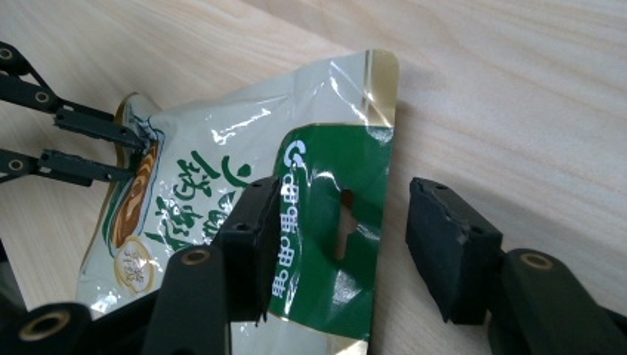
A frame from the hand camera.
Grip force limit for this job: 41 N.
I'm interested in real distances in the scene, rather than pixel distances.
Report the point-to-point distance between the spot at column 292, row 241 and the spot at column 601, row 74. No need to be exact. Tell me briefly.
Estimated: 5 inches.
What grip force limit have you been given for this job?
The grip force limit is 41 N.
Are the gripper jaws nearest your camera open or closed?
Open
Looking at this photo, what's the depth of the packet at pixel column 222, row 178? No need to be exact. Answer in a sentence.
That's 6 inches.
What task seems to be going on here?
Gripping or handling a packet
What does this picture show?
A shiny pale and green packet lies on a light wood-grain surface, with black gripper jaws in the foreground and another pair of black jaws at its far end.
